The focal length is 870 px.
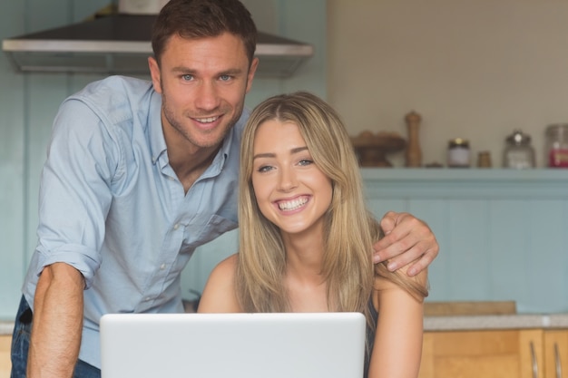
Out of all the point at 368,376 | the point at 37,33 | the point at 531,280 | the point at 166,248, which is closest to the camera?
the point at 368,376

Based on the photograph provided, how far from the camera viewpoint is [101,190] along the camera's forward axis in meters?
1.70

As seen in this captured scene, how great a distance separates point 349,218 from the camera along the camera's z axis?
1872mm

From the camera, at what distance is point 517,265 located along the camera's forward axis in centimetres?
364

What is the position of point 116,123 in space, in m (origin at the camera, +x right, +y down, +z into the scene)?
(-0.35, -0.14, 1.82)

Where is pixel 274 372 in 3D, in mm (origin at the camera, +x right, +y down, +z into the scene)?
(-12, 228, 1087)

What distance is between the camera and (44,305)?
4.56ft

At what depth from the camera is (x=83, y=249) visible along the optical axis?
4.84 ft

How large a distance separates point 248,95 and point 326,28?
428mm

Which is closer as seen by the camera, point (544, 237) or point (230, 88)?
point (230, 88)

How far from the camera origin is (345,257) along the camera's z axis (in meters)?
1.87

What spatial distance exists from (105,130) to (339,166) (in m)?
0.49

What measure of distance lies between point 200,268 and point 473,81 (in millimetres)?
1418

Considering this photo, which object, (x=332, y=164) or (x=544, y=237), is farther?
(x=544, y=237)

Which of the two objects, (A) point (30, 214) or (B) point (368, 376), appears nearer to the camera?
(B) point (368, 376)

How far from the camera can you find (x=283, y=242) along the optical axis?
6.43ft

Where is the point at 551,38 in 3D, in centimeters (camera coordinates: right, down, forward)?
(115, -65, 377)

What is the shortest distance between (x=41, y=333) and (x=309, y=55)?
5.58ft

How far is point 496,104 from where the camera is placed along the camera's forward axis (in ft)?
12.2

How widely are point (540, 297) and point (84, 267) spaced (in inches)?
103

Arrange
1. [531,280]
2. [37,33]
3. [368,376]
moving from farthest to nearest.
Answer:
1. [531,280]
2. [37,33]
3. [368,376]

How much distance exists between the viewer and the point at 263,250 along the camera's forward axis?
191cm

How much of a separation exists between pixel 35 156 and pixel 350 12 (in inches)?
55.4
